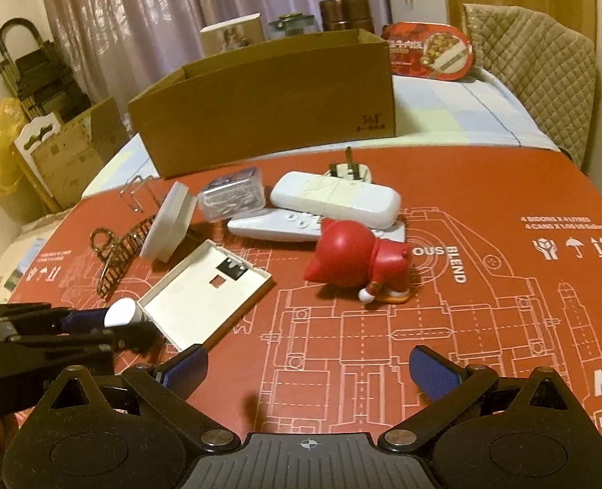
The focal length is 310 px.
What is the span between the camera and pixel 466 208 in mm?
259

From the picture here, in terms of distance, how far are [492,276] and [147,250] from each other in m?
0.29

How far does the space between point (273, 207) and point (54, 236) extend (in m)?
0.40

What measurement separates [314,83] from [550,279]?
1.021 ft

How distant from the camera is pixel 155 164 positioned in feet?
1.33

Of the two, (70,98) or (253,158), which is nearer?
(253,158)

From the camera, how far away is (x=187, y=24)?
124.2cm

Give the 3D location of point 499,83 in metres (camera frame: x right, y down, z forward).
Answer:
(0.399, -0.344, 0.484)

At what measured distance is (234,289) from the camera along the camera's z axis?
0.24 m

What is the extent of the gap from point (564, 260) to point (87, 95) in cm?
228.7

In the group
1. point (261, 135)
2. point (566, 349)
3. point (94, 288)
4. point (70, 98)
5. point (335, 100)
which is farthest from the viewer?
point (70, 98)

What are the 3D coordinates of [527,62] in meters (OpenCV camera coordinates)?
(0.536, -0.461, 0.510)

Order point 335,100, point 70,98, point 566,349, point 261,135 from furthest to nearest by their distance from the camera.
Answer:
point 70,98
point 261,135
point 335,100
point 566,349

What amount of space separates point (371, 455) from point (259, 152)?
391mm

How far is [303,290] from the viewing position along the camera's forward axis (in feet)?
0.74

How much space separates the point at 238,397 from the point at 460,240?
0.20 meters

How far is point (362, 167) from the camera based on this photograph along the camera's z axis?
0.30 metres

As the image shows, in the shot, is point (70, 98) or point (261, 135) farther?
point (70, 98)

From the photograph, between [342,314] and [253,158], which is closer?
[342,314]

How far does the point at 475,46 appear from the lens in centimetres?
52.8

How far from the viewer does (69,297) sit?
0.909ft

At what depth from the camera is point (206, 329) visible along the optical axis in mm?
214

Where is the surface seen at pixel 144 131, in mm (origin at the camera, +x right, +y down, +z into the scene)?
(-212, -157, 366)
